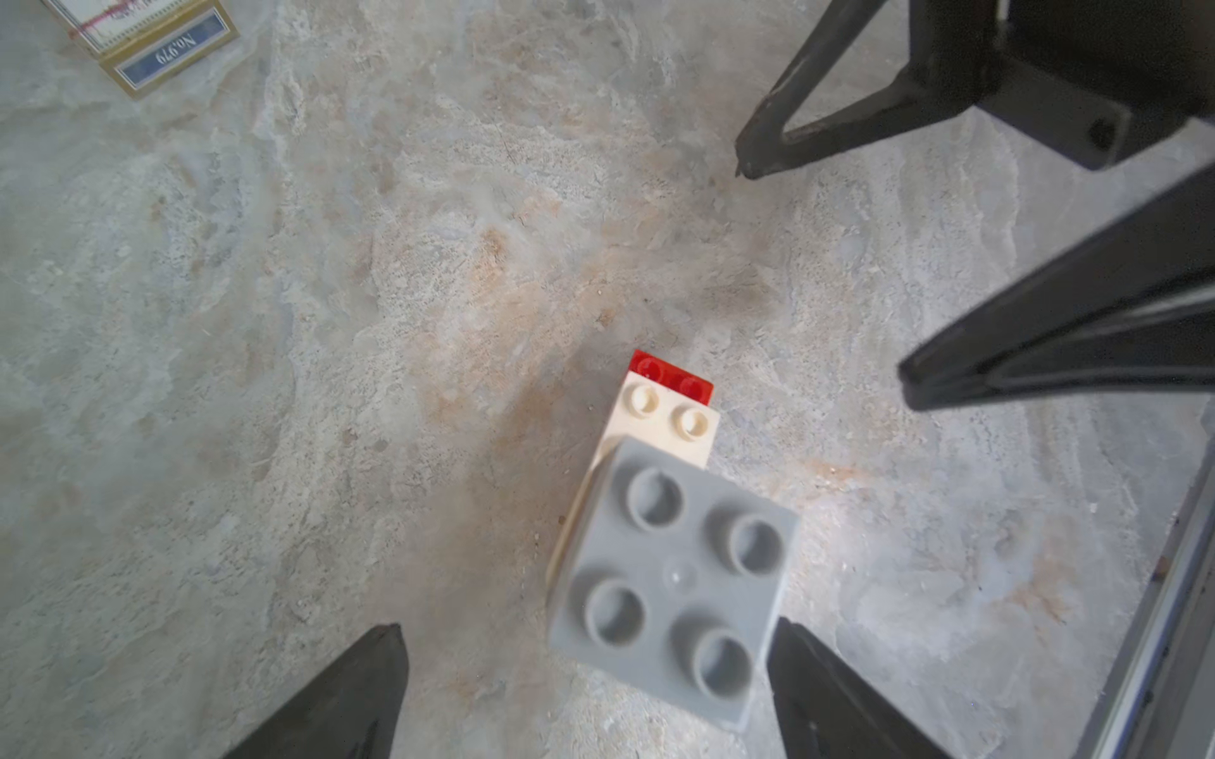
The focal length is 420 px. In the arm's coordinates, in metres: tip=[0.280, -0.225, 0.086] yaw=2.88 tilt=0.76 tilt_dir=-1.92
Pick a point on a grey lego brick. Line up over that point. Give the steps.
Grey lego brick: at (664, 599)
Spot straight below the gripper: (573, 594)
Error right in the image ≈ 0.008 m
Error up in the image ≈ 0.013 m
Image right, in the arm's axes = (cos(yaw), sin(yaw)) = (cos(2.88), sin(2.88)) = (-0.966, 0.259)
Image up, in the arm's axes = (-sin(yaw), cos(yaw)) = (-0.259, -0.966)
Move = error right × image right + error up × image up = 0.008 × (-0.966, 0.259) + 0.013 × (-0.259, -0.966) = (-0.011, -0.010) m
Target = tip + move = (0.280, -0.225) + (-0.011, -0.010) = (0.269, -0.235) m
Length of the move = √((-0.011)² + (-0.010)²) = 0.015 m
Already lined up (within 0.02 m)? 0.015 < 0.02, so yes
